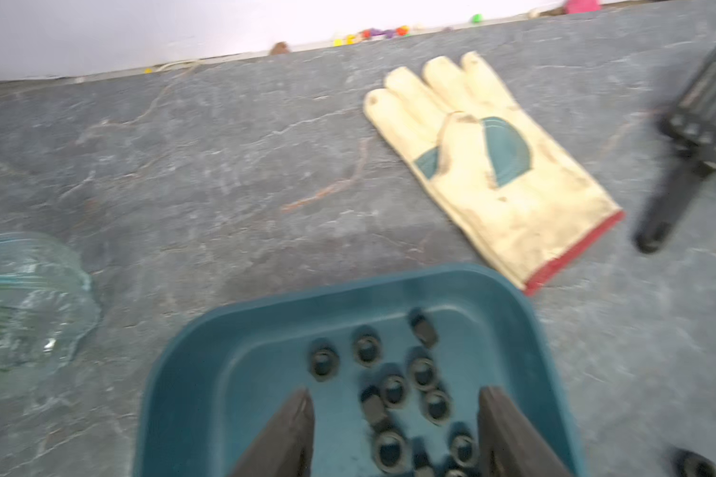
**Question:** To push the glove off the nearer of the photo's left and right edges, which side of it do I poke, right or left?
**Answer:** Left.

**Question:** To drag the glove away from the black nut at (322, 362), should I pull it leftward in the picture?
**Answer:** No.

